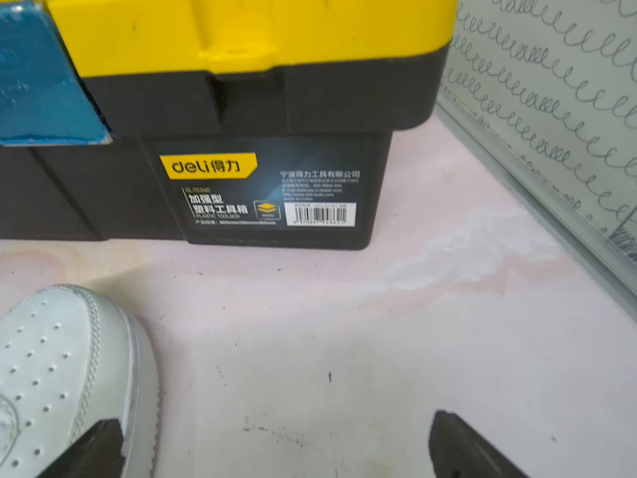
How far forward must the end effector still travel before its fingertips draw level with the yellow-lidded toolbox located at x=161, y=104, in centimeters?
9.3

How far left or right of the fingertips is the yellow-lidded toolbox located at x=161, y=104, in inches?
left by 2.0

